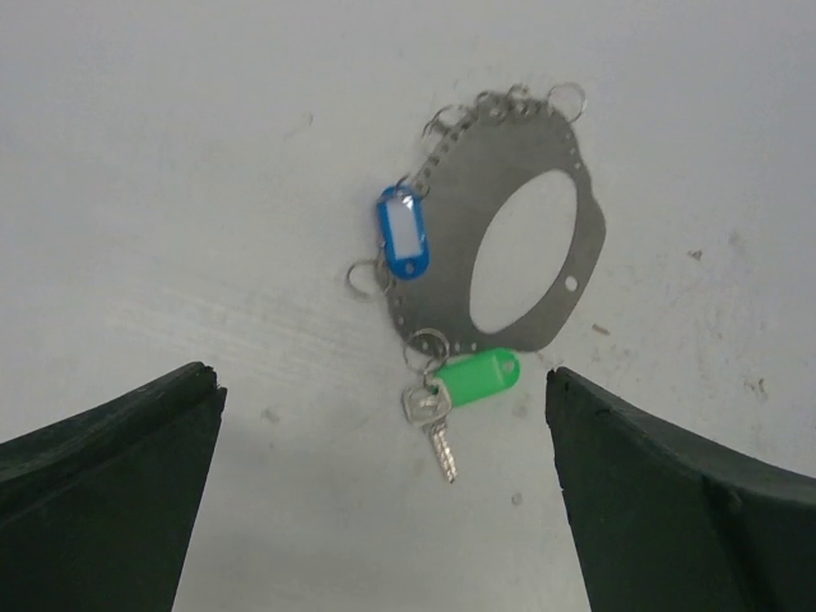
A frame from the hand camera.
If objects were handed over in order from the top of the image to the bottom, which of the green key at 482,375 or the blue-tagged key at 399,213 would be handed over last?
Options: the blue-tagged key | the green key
the green key

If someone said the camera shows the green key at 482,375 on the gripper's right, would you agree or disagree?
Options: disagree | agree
agree

